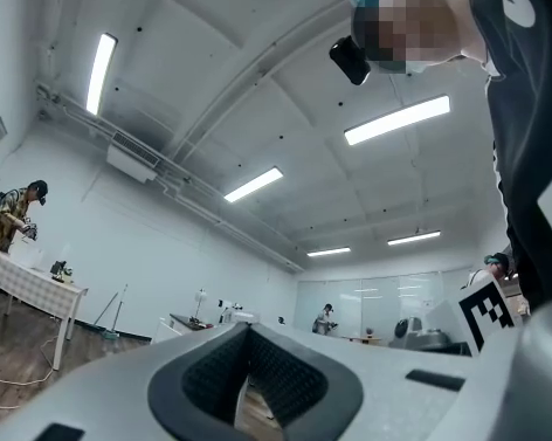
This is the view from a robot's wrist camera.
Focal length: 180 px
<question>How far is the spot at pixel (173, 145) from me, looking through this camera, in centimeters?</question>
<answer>about 282.5 cm</answer>
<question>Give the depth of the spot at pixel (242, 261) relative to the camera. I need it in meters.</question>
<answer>about 4.722 m</answer>
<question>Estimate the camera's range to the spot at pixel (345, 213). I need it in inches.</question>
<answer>about 187.4 in</answer>
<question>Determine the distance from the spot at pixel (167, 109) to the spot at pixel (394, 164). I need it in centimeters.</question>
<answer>about 410.7 cm</answer>
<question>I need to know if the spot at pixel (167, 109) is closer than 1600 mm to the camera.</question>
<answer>no</answer>
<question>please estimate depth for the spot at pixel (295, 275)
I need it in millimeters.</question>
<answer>about 6511 mm</answer>
